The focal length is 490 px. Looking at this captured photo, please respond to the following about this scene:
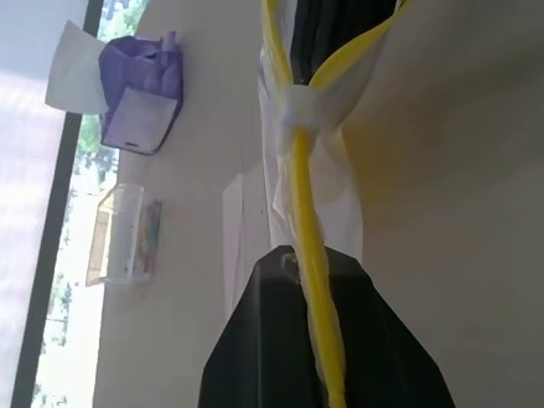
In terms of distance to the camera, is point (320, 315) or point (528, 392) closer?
point (320, 315)

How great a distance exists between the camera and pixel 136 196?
498mm

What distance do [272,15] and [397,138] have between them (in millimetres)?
92

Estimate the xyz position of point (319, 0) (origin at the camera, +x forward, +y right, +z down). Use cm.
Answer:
(13.4, 1.3, -5.4)

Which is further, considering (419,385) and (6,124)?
(6,124)

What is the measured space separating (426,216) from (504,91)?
0.05 meters

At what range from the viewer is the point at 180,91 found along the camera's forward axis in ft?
1.68

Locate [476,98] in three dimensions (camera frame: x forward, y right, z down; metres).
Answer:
(0.174, 0.071, -0.036)

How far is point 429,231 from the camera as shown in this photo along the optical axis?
17.8cm

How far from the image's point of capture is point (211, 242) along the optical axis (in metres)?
0.37

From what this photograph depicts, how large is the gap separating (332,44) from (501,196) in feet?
0.24

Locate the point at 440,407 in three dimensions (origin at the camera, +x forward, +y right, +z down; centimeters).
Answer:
(6.1, 2.1, 2.6)

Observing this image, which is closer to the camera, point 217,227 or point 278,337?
point 278,337

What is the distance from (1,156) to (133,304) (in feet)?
1.57

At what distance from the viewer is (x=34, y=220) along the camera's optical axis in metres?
0.82

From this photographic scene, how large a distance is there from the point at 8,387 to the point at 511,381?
0.79m

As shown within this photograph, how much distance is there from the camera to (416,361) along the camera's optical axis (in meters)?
0.07

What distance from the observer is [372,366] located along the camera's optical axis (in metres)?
0.06

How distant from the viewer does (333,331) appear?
0.07m

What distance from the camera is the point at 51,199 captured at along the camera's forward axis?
0.84m

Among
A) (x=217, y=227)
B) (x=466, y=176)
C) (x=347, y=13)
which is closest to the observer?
(x=347, y=13)

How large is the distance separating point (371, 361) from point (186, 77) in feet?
1.62

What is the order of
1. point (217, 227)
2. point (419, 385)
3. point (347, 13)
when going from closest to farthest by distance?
point (419, 385) < point (347, 13) < point (217, 227)
